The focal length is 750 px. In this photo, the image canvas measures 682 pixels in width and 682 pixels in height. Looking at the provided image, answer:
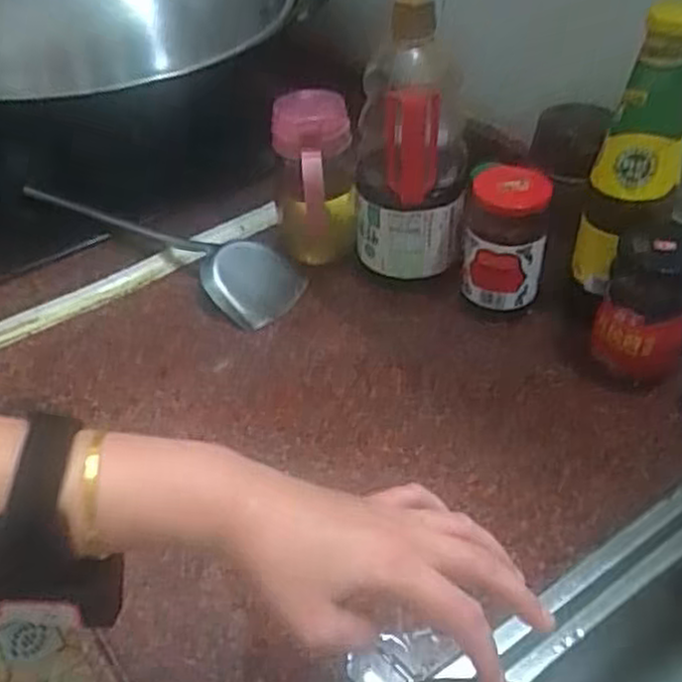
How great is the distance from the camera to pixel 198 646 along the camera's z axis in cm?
47.8

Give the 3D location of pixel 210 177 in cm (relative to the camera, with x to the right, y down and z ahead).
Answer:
(-17.3, -21.7, 100.4)

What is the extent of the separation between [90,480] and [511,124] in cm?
69.1

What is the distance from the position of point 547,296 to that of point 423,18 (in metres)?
0.276

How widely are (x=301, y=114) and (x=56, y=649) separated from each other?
1066 mm

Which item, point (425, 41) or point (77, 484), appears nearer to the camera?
point (77, 484)

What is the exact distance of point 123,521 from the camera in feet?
1.023

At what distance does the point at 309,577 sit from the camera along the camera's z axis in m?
0.309

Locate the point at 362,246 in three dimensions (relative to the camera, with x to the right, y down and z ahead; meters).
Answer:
(0.021, -0.092, 0.742)

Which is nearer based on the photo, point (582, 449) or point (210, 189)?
point (582, 449)

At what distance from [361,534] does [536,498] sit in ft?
0.919

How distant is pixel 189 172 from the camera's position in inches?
39.29

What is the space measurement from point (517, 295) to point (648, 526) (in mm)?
235

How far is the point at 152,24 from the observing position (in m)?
0.737

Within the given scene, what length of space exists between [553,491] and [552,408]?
8.4cm

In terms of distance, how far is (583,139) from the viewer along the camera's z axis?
662mm

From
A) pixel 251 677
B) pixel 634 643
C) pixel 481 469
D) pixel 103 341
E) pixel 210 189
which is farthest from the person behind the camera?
pixel 210 189

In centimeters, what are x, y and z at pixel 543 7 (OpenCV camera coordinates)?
(21.1, -34.8, 80.4)

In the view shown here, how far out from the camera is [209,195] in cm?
103.8

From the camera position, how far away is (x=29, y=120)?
98.6 centimetres

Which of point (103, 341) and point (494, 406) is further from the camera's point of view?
point (103, 341)

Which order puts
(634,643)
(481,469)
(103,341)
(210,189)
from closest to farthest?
1. (481,469)
2. (634,643)
3. (103,341)
4. (210,189)

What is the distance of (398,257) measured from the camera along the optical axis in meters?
0.729
